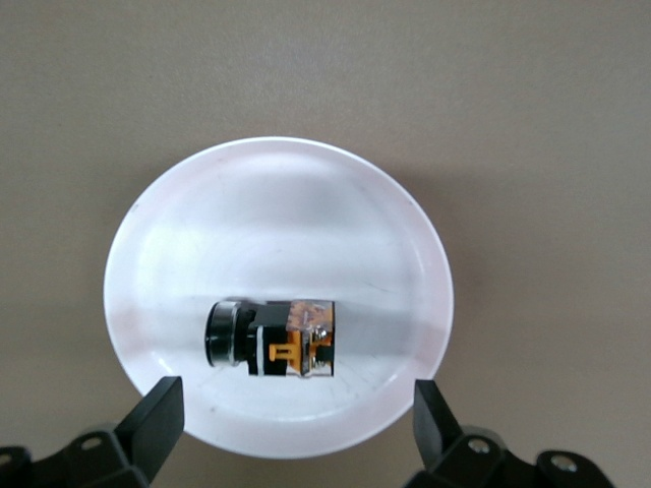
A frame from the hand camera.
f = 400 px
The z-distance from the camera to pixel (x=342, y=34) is 19.0 centimetres.
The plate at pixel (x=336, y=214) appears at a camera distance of 21.1 centimetres.
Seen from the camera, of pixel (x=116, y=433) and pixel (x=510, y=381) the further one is pixel (x=510, y=381).
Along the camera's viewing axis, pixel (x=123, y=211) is 21.1 centimetres out.
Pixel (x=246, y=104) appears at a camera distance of 19.8 centimetres.
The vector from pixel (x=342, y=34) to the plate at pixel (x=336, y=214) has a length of 8.8 centimetres.
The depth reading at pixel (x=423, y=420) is 13.2 centimetres.
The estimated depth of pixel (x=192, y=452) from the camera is 24.8 centimetres.
